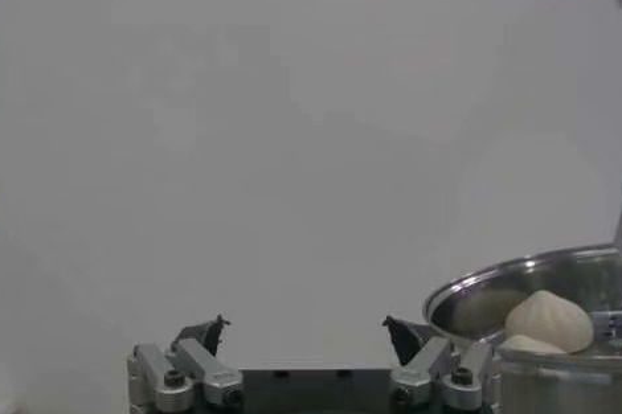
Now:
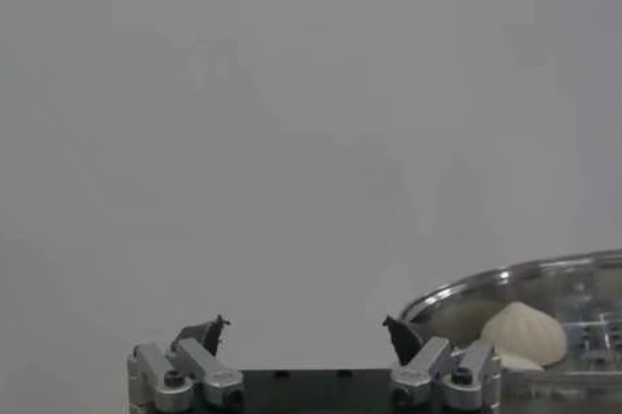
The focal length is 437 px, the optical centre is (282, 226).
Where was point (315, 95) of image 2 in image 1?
[340, 85]
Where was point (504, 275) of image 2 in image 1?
[530, 264]
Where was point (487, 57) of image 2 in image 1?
[515, 44]
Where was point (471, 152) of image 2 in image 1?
[497, 141]
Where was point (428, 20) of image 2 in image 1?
[454, 7]
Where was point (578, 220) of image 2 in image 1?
[606, 209]
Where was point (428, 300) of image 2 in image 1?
[453, 288]
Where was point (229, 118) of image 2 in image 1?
[255, 108]
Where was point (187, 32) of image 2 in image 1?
[213, 23]
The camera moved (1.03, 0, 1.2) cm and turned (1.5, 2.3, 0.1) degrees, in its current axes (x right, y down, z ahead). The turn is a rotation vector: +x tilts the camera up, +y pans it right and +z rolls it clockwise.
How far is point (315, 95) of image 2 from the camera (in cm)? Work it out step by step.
Same point in image 1: (340, 85)
Lens distortion: small
With the camera's turn undone = (340, 85) rotated by (-1.5, -2.3, -0.1) degrees = (322, 98)
Parallax in x = 322 - 315 = 7 px, too small to triangulate
Depth by eye ≈ 62.7 cm
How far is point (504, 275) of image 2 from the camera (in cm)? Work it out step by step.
Same point in image 1: (530, 264)
Lens distortion: small
With the camera's turn undone = (530, 264) rotated by (-1.5, -2.3, -0.1) degrees = (508, 274)
Parallax in x = 508 - 504 = 4 px, too small to triangulate
Depth by eye ≈ 45.9 cm
